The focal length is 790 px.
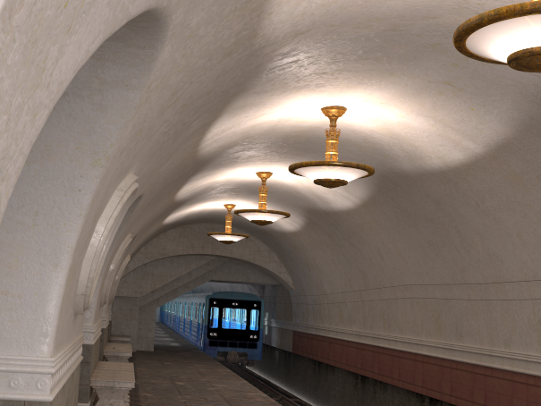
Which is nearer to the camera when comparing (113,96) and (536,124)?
(113,96)

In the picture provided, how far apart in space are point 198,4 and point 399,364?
40.4 ft

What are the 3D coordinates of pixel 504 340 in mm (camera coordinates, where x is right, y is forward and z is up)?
(3167, 11069, -1868)

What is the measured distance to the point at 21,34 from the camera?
1650mm

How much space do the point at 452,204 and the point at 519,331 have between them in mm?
1886

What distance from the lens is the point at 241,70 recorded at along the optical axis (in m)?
6.55

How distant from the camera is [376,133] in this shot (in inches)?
410

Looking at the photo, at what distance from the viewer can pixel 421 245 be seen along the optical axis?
516 inches

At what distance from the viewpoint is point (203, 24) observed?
427 centimetres

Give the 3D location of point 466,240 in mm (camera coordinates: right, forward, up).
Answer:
(2751, 11492, -528)

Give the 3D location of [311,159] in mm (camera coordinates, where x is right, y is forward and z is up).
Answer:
(642, 12692, 686)

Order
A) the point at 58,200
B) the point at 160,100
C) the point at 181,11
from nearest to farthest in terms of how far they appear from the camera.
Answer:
1. the point at 181,11
2. the point at 58,200
3. the point at 160,100

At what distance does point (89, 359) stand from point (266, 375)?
63.0ft

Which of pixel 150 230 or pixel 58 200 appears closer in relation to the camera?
pixel 58 200

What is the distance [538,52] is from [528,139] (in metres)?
4.02

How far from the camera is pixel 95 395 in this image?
12.6m

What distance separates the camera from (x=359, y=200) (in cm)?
1395

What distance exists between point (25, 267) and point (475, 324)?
8.68 metres

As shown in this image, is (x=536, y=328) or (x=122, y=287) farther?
(x=122, y=287)

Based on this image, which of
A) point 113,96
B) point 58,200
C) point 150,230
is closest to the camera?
point 113,96

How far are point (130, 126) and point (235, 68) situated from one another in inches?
76.6

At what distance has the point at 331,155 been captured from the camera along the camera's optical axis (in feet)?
31.0

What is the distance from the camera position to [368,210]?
14.1 m
